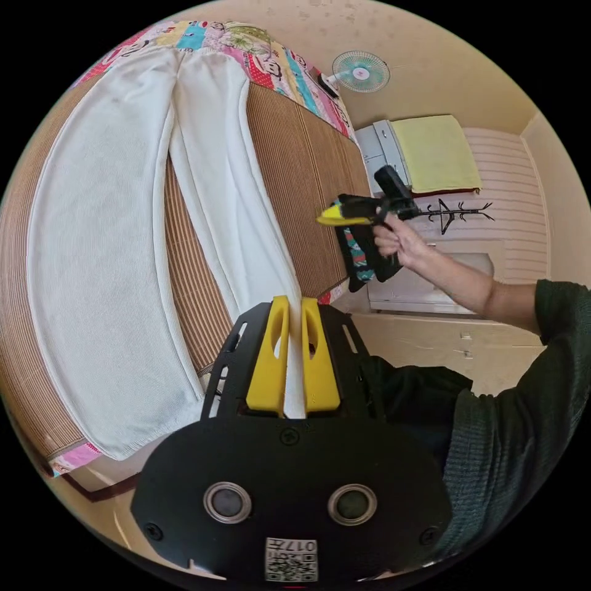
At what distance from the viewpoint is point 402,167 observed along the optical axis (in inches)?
49.57

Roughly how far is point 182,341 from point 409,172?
2243 millimetres

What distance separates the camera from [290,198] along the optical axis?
0.440 m

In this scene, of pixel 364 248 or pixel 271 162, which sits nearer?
pixel 271 162

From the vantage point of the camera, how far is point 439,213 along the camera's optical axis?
57.58 inches

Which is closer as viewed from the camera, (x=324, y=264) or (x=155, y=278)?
(x=155, y=278)

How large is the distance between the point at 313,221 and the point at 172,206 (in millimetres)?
411

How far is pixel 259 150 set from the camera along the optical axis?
13.37 inches

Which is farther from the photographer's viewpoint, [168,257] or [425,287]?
[425,287]

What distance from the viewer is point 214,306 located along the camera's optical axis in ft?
0.989

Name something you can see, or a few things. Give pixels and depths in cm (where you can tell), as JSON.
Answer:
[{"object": "fan", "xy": [361, 71]}, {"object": "white pants", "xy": [98, 246]}, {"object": "patchwork sheet", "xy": [265, 46]}, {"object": "bamboo mat", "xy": [289, 185], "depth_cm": 43.1}, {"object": "black patterned garment", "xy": [360, 265], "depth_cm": 64.5}]

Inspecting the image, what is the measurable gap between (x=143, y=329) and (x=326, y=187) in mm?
684

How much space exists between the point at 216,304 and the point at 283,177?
382 millimetres

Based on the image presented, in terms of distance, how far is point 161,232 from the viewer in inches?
8.41

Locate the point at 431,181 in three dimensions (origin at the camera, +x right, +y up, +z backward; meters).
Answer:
(1.399, 1.246, -1.217)

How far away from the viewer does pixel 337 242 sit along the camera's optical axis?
64.2cm

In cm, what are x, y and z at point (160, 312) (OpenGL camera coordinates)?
(-22.1, -1.9, -22.5)

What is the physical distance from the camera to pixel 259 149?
34.0 cm
